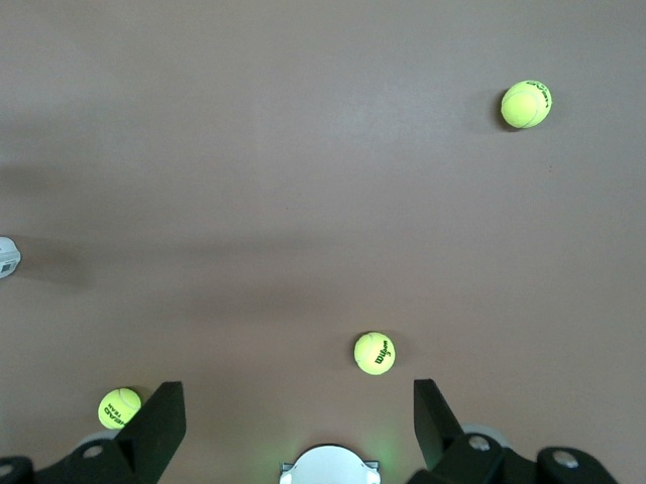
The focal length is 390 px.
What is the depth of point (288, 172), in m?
0.636
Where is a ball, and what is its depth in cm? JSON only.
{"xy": [526, 106], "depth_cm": 55.2}
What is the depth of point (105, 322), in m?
0.694
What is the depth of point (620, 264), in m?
0.651
